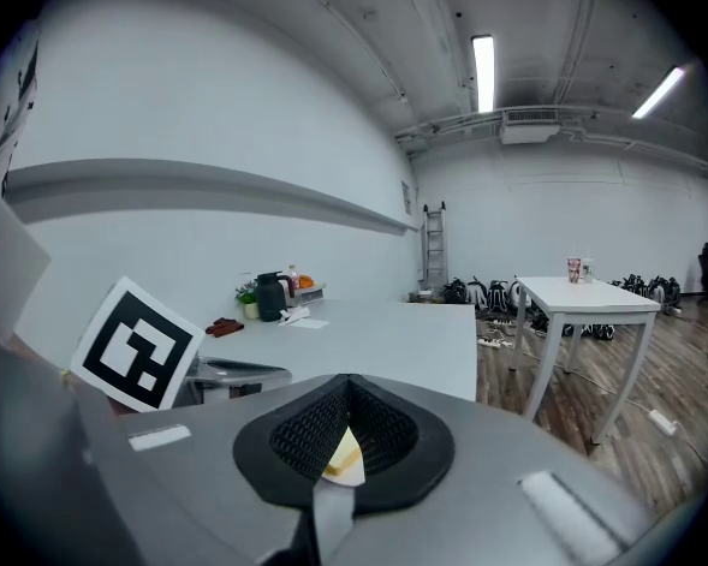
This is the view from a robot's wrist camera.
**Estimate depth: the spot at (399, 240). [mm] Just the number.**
2482

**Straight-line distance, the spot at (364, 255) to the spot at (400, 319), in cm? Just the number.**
117.1

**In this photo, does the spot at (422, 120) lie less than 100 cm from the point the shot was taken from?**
No

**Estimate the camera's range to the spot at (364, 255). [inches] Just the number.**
68.6

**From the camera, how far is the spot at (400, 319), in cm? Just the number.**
64.5

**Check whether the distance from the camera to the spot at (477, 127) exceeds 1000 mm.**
Yes

